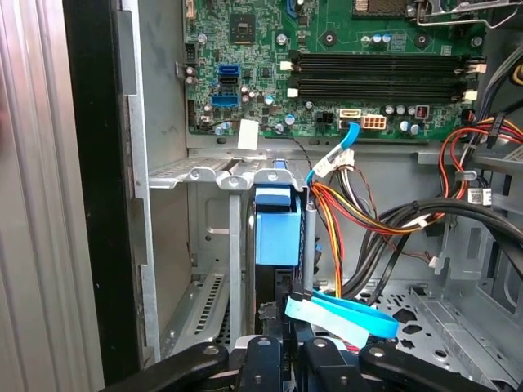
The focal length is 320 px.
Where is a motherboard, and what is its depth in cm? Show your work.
Position in the image: (302, 67)
Edge pixels: (185, 70), (484, 70)
Span in pixels = 484 − 185 = 299 px
Physical span ≈ 23.8 cm
Distance = focal length × physical span / span in pixels = 320 × 23.8 / 299 = 25.5 cm
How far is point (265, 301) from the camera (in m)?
0.17
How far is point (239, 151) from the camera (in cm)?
29.5
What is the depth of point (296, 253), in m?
0.16
